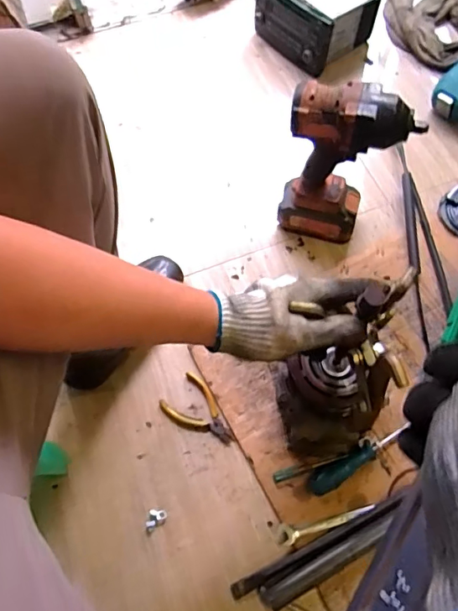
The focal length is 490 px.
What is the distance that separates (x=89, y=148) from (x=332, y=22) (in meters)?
0.73

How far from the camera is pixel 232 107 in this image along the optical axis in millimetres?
1017

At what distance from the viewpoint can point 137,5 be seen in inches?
44.17

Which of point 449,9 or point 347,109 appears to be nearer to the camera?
point 347,109

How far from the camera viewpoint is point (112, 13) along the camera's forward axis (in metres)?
1.12

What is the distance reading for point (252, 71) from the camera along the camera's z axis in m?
1.04

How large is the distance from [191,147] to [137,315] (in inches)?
26.74

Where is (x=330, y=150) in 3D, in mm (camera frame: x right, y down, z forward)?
(143, -220, 675)

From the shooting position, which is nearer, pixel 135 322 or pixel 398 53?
pixel 135 322

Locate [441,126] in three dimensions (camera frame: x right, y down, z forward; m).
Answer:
(0.428, -0.361, 0.955)

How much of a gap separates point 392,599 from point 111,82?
42.05 inches

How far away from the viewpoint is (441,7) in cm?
106.0

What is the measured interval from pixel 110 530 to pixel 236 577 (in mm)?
176

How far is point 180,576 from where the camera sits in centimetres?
64.4

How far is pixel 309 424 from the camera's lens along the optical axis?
1.954 ft

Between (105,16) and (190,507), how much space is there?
1078 mm

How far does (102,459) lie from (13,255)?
0.46 metres

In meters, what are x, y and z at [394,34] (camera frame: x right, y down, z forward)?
(0.378, -0.617, 1.072)

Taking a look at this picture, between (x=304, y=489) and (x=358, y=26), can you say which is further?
(x=358, y=26)

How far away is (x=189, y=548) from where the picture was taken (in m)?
0.66

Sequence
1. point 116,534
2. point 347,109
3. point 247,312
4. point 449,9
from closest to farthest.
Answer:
point 247,312, point 347,109, point 116,534, point 449,9

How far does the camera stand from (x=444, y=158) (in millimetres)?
905

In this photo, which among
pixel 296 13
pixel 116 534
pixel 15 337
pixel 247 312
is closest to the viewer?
pixel 15 337
